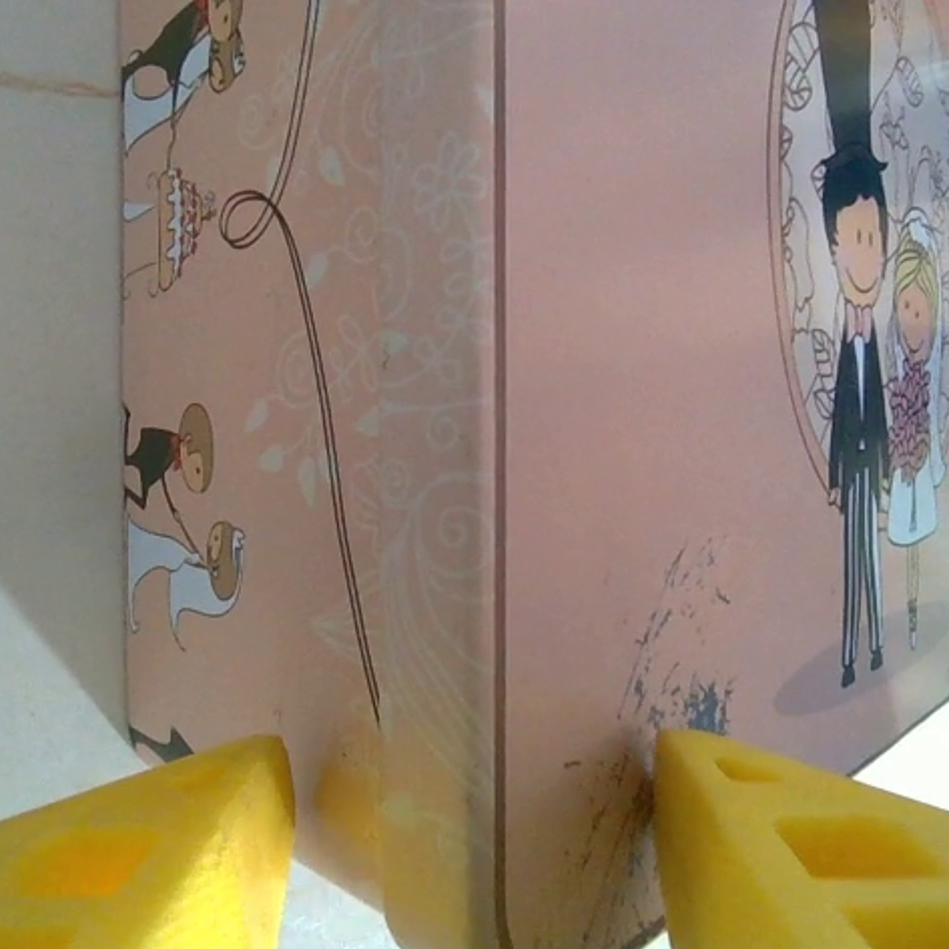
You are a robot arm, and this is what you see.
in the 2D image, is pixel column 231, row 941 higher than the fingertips No.
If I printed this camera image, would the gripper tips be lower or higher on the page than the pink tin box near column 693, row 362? Lower.
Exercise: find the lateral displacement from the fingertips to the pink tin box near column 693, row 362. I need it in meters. 0.028 m right.
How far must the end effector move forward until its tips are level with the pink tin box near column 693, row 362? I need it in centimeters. Roughly 2.4 cm.
